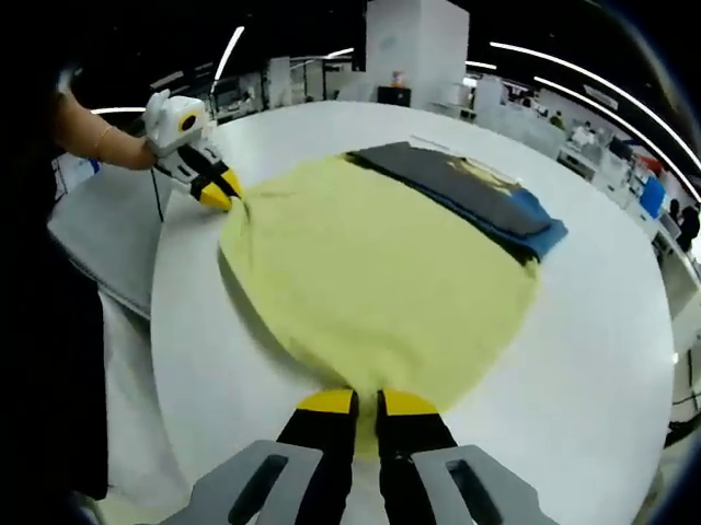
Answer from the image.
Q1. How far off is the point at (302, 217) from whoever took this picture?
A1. ~9.0 inches

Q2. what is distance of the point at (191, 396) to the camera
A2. ~4.2 inches

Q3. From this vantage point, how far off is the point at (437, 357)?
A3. ~5.0 inches

